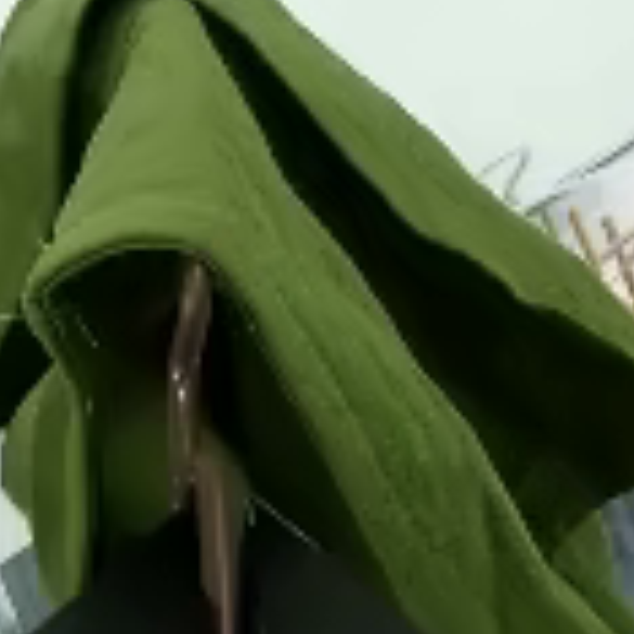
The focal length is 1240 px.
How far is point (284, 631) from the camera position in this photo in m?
0.116

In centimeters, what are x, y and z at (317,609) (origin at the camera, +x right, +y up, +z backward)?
(0.0, -2.9, -12.0)

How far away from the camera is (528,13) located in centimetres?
114.8

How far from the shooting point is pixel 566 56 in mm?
1174

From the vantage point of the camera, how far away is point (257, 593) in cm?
12.6

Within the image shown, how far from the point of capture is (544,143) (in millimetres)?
1190

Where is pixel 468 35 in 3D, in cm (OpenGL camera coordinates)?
(13.3, 24.8, -113.3)

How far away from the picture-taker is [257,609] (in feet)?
0.401

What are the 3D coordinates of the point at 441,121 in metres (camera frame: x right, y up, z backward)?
(0.111, 0.175, -1.149)

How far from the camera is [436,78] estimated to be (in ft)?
3.722

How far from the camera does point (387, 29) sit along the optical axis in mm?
1106

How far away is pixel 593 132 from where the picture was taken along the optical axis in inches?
47.43
